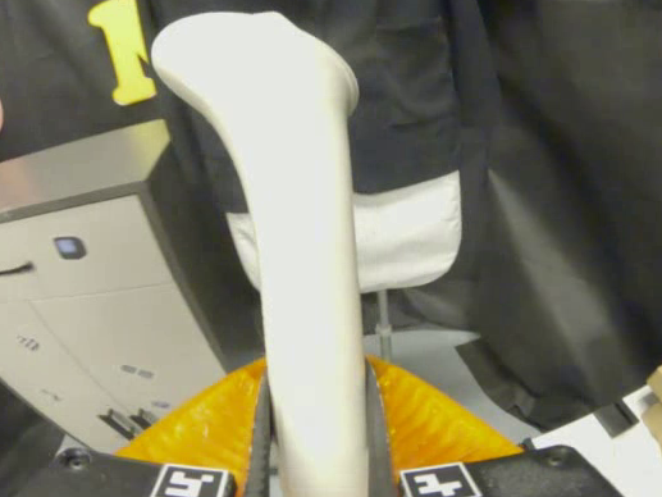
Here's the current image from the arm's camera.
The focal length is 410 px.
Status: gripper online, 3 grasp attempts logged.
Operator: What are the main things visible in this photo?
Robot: Long white object, orange gripper fingers, cabinet, black curtains, white cloth, yellow letter
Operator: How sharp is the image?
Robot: The image is somewhat soft and grainy, with little fine detail.
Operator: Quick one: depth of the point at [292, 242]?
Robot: About 13.0 centimeters
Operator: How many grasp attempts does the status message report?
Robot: The status message reports 3 grasp attempts.
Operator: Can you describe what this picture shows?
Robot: A gripper with orange fingers holds up a long white object with a curved, wider top, in front of a light-coloured cabinet and dark curtains.
